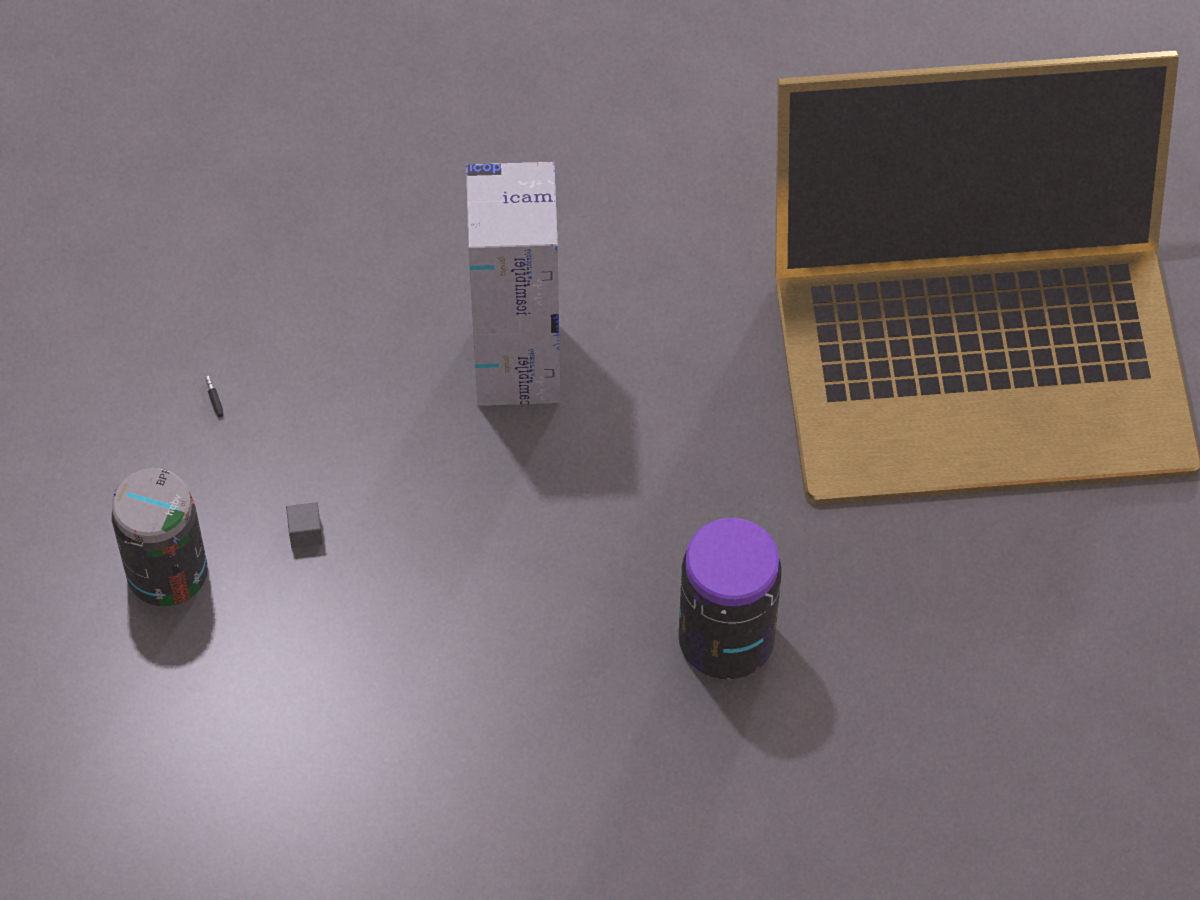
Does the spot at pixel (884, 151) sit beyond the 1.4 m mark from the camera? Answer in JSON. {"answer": true}
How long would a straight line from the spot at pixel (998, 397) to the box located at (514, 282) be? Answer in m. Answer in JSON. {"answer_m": 0.4}
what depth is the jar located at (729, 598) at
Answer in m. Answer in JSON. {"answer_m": 2.4}
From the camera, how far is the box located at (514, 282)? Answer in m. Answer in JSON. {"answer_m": 2.5}
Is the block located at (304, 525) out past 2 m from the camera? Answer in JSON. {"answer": true}
